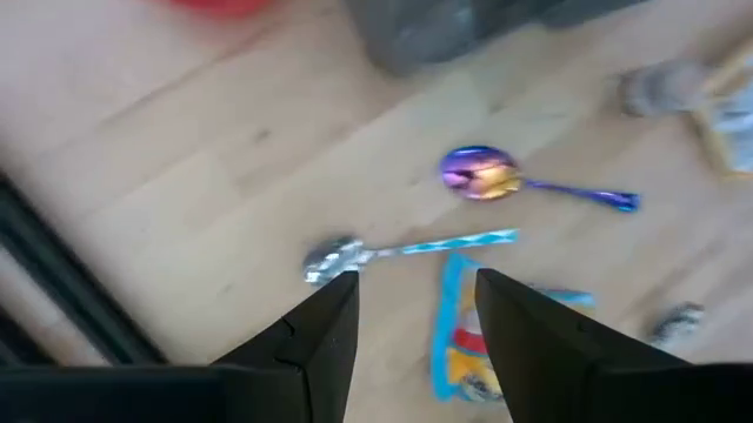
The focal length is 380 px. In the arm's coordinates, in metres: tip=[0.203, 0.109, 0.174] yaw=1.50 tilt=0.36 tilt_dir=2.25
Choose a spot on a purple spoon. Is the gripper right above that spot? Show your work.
Purple spoon: pixel (530, 183)
Going straight down, the gripper lands at: (329, 215)
Offset right in the picture ≈ 0.171 m
Offset up in the picture ≈ 0.022 m
Picture right, in the arm's axes = (cos(yaw), sin(yaw)) = (cos(1.50), sin(1.50)) = (0.071, 0.997)
Picture up, in the arm's axes = (-sin(yaw), cos(yaw)) = (-0.997, 0.071)
Move = offset right · picture right + offset up · picture up = 0.171 · (0.071, 0.997) + 0.022 · (-0.997, 0.071) = (-0.010, 0.172) m
Goal = tip + move = (0.203, 0.109) + (-0.010, 0.172) = (0.193, 0.281) m
Distance to move = √((-0.010)² + 0.172²) = 0.172 m
Lined up (within 0.02 m)? 0.172 ≥ 0.02, so no
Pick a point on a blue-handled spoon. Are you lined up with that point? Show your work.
Blue-handled spoon: pixel (406, 249)
Going straight down, the gripper lands at: (329, 215)
Offset right in the picture ≈ 0.061 m
Offset up in the picture ≈ -0.029 m
Picture right, in the arm's axes = (cos(yaw), sin(yaw)) = (cos(1.50), sin(1.50)) = (0.071, 0.997)
Picture up, in the arm's axes = (-sin(yaw), cos(yaw)) = (-0.997, 0.071)
Move = offset right · picture right + offset up · picture up = 0.061 · (0.071, 0.997) + (-0.029) · (-0.997, 0.071) = (0.033, 0.059) m
Goal = tip + move = (0.203, 0.109) + (0.033, 0.059) = (0.236, 0.168) m
Distance to move = √(0.033² + 0.059²) = 0.068 m
Lined up (within 0.02 m)? 0.068 ≥ 0.02, so no
